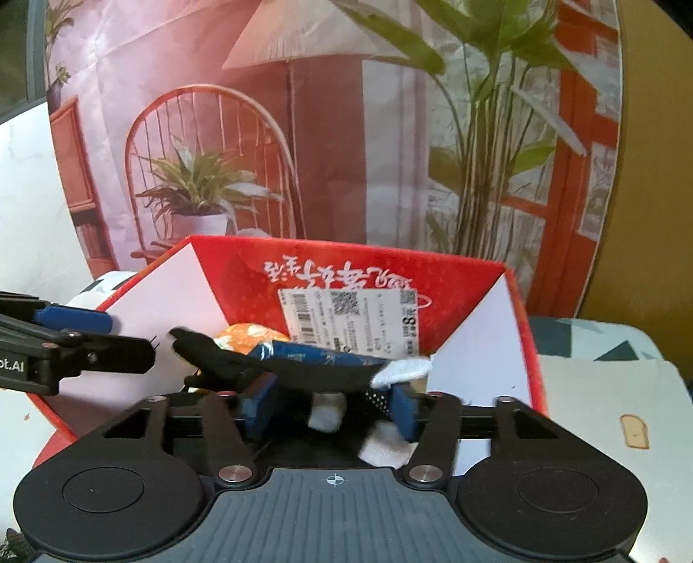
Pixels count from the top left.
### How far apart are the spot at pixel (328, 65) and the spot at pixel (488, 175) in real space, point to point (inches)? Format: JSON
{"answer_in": 11.3}

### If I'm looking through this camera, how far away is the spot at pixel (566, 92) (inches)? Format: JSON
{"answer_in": 11.7}

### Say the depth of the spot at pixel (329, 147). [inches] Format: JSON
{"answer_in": 18.2}

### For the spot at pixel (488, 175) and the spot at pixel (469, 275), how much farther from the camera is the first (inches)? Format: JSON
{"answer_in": 6.5}

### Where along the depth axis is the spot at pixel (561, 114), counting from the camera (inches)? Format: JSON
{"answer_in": 12.6}

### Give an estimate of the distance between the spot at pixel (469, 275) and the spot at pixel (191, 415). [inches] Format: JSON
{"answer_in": 9.2}

